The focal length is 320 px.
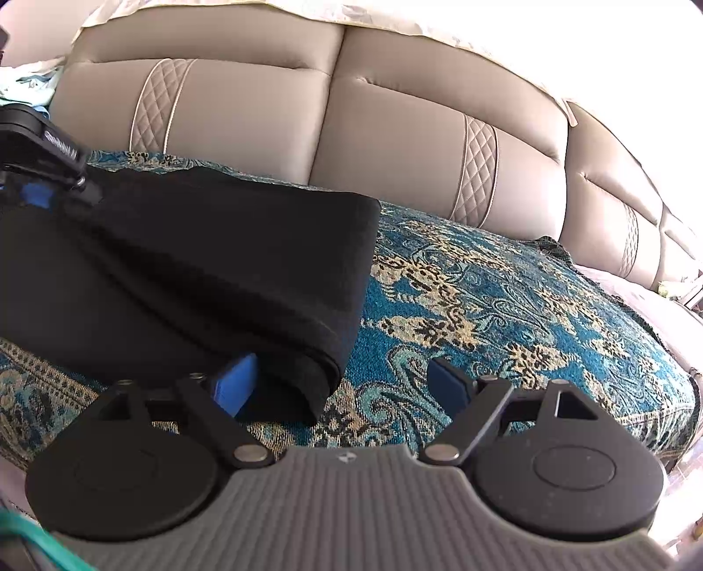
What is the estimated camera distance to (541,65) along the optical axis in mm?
653

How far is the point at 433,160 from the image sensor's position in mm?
607

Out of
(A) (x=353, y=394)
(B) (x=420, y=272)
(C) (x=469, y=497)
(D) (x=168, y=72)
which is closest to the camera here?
(C) (x=469, y=497)

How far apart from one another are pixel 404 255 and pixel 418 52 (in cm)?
55.7

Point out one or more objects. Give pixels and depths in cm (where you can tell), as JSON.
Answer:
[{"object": "beige padded sofa backrest", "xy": [395, 131], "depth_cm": 59.3}, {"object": "black pants", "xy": [211, 263]}]

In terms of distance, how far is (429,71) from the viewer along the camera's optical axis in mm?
594

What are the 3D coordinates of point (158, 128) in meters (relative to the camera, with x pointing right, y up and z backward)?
(-0.356, 0.284, -0.499)

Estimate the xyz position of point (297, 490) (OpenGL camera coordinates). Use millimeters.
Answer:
(-9, -36, -48)

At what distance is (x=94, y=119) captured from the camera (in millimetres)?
466

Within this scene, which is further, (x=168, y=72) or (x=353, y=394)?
(x=168, y=72)

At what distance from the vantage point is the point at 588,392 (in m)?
0.205

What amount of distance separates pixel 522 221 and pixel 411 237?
47.3 cm

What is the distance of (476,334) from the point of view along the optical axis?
0.232 meters

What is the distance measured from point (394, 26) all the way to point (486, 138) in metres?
0.330

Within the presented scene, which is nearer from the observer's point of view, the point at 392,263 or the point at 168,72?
the point at 392,263

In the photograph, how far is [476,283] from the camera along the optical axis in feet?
0.975

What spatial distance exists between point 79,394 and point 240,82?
598 millimetres

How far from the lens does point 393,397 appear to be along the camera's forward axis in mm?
171
